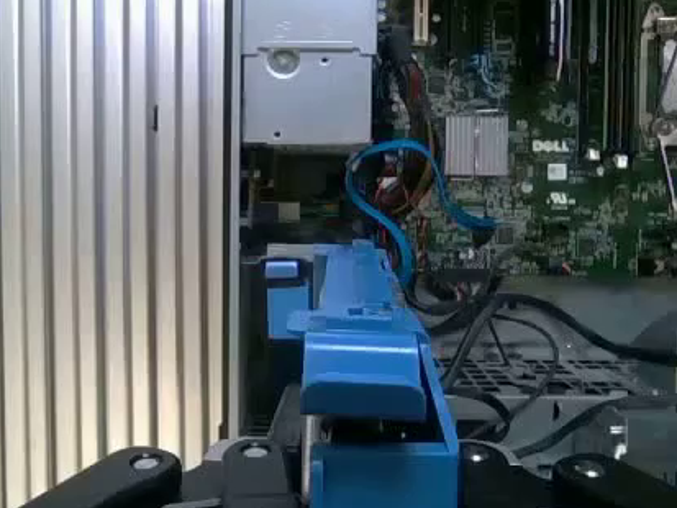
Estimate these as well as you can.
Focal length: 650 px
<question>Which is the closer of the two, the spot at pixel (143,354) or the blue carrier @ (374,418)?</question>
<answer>the blue carrier @ (374,418)</answer>
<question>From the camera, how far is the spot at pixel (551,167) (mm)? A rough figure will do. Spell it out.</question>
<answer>four hundred sixty-eight millimetres</answer>
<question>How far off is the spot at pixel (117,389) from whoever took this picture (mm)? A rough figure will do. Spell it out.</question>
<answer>four hundred eighty-four millimetres</answer>
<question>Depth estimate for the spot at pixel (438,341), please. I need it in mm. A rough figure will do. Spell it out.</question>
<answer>four hundred eighty-four millimetres</answer>
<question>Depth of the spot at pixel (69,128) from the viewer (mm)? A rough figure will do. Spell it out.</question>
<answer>four hundred sixty-four millimetres</answer>
